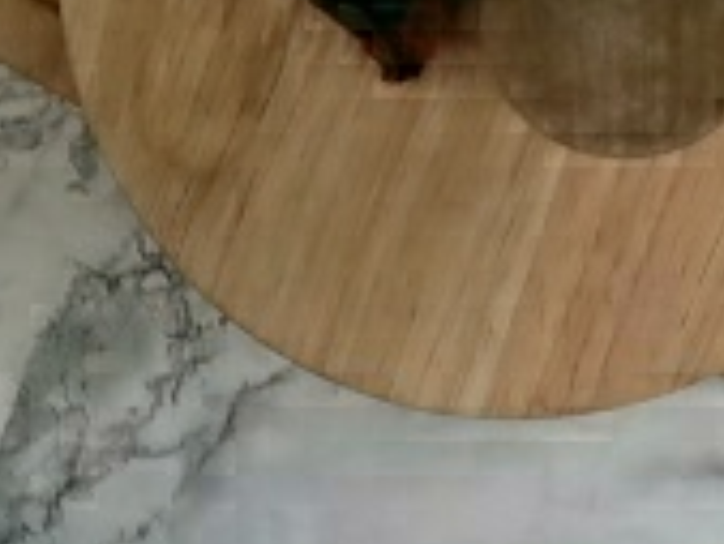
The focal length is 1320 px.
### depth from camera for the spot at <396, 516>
296mm.

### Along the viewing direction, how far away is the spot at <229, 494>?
299mm.

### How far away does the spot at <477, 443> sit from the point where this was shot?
293mm.

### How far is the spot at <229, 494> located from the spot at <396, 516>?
38mm.

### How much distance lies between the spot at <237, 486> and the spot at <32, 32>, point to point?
110mm.

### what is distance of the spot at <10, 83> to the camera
297mm.

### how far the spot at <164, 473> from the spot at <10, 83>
95mm.

